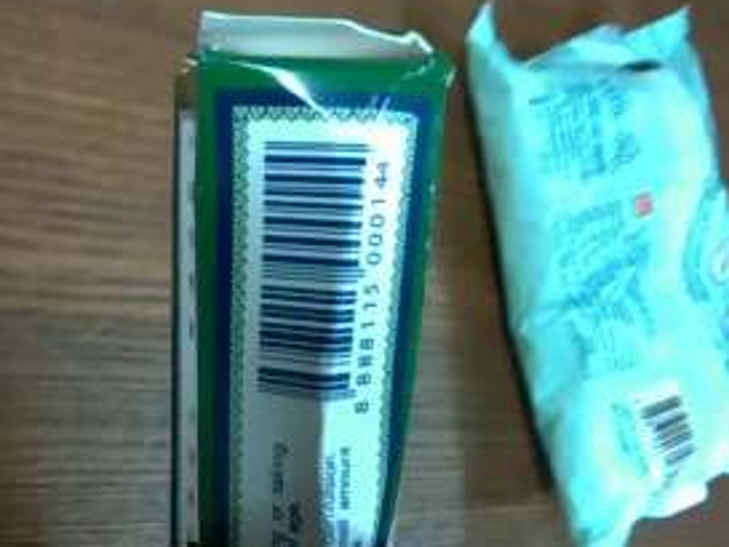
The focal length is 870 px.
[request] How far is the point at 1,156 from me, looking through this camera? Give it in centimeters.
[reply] 13.7
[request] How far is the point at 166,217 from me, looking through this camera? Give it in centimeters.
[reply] 15.6
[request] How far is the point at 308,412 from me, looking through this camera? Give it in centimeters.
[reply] 8.2
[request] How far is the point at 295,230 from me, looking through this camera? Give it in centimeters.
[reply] 7.7
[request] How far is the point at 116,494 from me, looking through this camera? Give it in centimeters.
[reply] 14.5
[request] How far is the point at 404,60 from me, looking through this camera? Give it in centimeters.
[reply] 7.8
